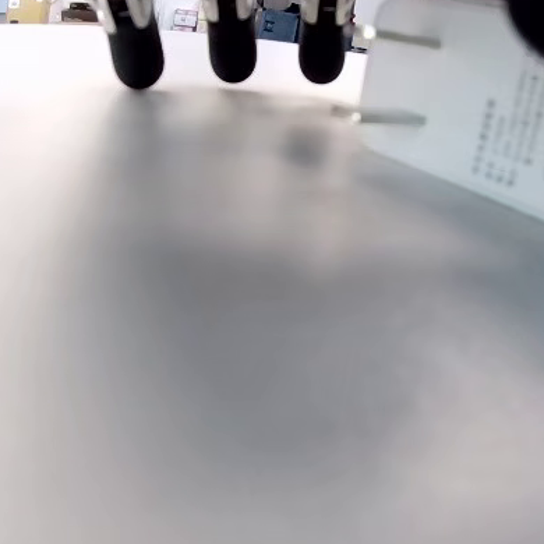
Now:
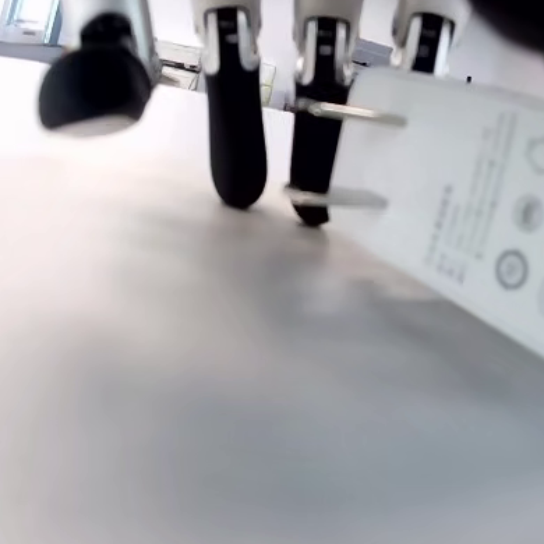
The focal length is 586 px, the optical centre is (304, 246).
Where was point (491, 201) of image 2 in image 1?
[538, 111]
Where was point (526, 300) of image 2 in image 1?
out of view
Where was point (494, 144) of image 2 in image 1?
[535, 60]
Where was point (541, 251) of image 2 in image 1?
out of view
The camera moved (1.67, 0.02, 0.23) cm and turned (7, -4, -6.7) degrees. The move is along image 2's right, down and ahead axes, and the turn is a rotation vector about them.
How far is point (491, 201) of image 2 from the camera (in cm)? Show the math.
In image 1: (538, 111)
Lens distortion: too large to triangulate
Depth by eye ≈ 7.8 cm
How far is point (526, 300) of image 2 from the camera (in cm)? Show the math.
In image 1: out of view, so can't triangulate
Depth by eye ≈ 7.3 cm
